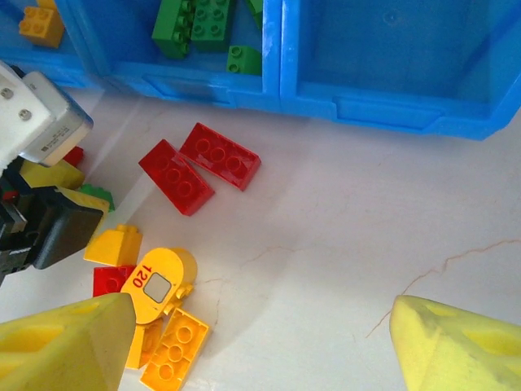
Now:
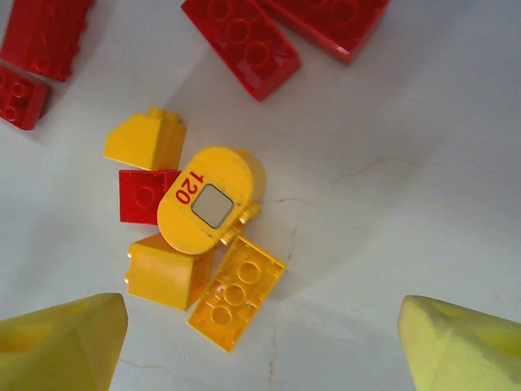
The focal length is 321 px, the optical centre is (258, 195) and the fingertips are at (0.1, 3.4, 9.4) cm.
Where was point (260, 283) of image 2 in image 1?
[193, 342]
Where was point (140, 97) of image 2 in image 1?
[111, 216]
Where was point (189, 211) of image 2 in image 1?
[141, 292]
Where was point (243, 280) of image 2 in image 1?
[181, 341]
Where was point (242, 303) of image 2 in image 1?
[181, 359]
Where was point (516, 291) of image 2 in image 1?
[365, 330]
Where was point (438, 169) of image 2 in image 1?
[304, 252]
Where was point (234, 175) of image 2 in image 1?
[171, 265]
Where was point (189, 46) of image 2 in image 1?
[143, 185]
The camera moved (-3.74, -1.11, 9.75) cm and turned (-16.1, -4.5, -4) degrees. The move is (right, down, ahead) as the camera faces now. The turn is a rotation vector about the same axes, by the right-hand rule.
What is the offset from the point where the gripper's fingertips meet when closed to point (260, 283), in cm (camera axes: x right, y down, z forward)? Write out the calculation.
Same point in image 1: (193, 342)
Lens distortion: small
Without the rotation = (193, 342) rotated by (16.1, 4.5, 4) degrees = (217, 238)
Shift in y = 238 − 283 = -45 px
Pixels from centre = 238 − 195 = 43 px
Depth = (focal length × move down − pixels from centre × move ahead) / shift = (321 × (-1.11) − 43 × 9.75) / (-45) = (-356.31 − 419.25) / (-45) = -775.56 / (-45) = 17.2 cm
Right of the camera = (x − centre x) × depth / focal length = (260 − 258) × 17.2 / 321 = 0.1 cm
Down from the camera = (y − centre y) × depth / focal length = (283 − 195) × 17.2 / 321 = 4.7 cm
Offset = (right, down, depth) − fingertips = (0.1, 4.7, 17.2) − (0.1, 3.4, 9.4) = (0.0, 1.3, 7.8) cm
Would the fingertips close on that exact spot? no
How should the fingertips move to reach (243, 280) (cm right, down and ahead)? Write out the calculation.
Same point in image 1: (181, 341)
Lens distortion: small
Without the rotation = (181, 341) rotated by (16.1, 4.5, 4) degrees = (206, 237)
Shift in y = 237 − 280 = -43 px
Pixels from centre = 237 − 195 = 42 px
Depth = (focal length × move down − pixels from centre × move ahead) / shift = (321 × (-1.11) − 42 × 9.75) / (-43) = (-356.31 − 409.5) / (-43) = -765.81 / (-43) = 17.8 cm
Right of the camera = (x − centre x) × depth / focal length = (243 − 258) × 17.8 / 321 = -0.8 cm
Down from the camera = (y − centre y) × depth / focal length = (280 − 195) × 17.8 / 321 = 4.7 cm
Offset = (right, down, depth) − fingertips = (-0.8, 4.7, 17.8) − (0.1, 3.4, 9.4) = (-0.9, 1.3, 8.4) cm
Would the fingertips close on that exact spot? no
